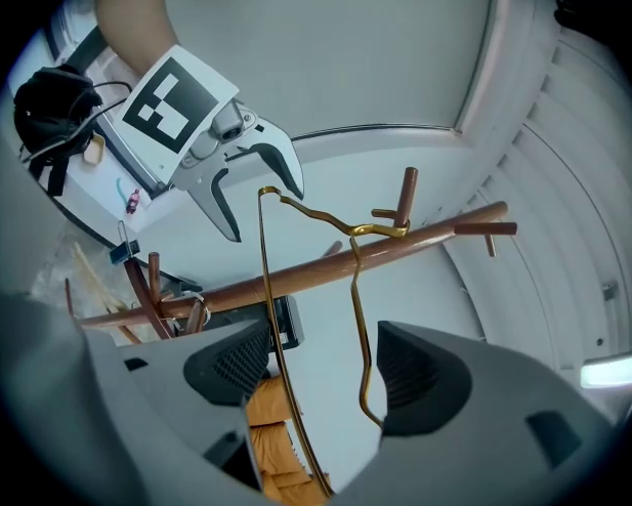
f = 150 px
So how far away from us is the point at (458, 269) in this picture? Round it. Don't use digits.
Answer:
four feet
I want to know how far the point at (312, 240) is from the camera. Round it. Don't use digits.
Answer:
four feet
What is the depth value of the point at (333, 291)? Round it. Don't use digits.
Answer:
five feet
